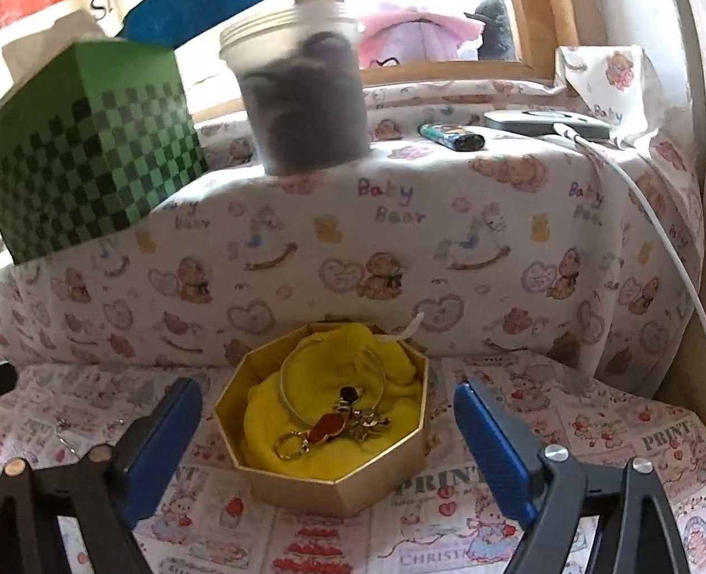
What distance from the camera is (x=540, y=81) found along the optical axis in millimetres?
262

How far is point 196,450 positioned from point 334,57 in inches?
10.45

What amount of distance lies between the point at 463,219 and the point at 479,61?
21.6cm

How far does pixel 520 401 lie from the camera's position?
0.656 ft

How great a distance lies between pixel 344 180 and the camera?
0.184 metres

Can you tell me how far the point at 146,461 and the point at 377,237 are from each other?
6.48 inches

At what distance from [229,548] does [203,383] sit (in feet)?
0.480

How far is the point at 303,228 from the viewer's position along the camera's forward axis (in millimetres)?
202

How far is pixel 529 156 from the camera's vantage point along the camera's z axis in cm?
16.9

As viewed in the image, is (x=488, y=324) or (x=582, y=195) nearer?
(x=582, y=195)

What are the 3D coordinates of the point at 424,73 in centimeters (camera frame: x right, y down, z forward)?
(7.2, -20.4, 27.9)

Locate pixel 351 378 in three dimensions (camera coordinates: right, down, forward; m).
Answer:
(-0.001, 0.061, 0.222)

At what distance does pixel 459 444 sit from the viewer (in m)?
0.175

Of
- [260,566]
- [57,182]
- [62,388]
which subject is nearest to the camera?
[260,566]

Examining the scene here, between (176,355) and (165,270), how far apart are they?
9.0 centimetres

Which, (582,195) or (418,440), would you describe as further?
(582,195)

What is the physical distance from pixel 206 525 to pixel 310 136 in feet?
0.775

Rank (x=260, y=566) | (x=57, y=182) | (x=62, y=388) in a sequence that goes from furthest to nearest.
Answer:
(x=62, y=388)
(x=57, y=182)
(x=260, y=566)

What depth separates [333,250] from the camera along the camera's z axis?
0.682ft

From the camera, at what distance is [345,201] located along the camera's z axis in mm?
188

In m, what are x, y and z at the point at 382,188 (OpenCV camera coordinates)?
(0.016, -0.054, 0.182)

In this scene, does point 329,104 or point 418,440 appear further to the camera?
point 329,104

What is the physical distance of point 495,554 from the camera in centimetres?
11.3
